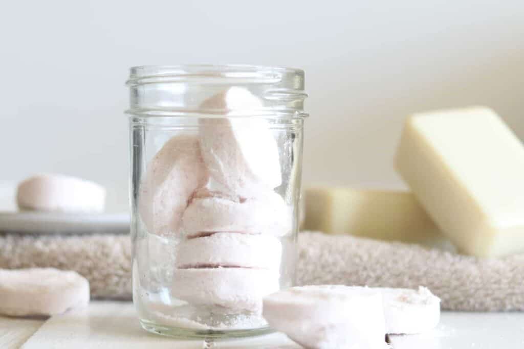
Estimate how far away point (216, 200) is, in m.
0.563
